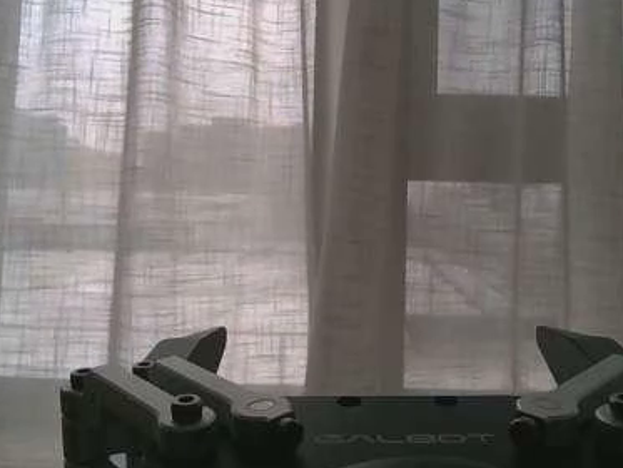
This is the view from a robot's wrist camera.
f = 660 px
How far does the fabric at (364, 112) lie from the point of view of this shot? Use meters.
Its depth is about 5.191 meters.
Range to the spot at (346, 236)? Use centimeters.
Maybe 500.7 centimeters.
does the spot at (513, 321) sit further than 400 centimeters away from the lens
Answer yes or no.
yes
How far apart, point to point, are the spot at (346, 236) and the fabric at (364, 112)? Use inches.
Straight line: 39.9 inches.
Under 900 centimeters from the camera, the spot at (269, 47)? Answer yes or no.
yes
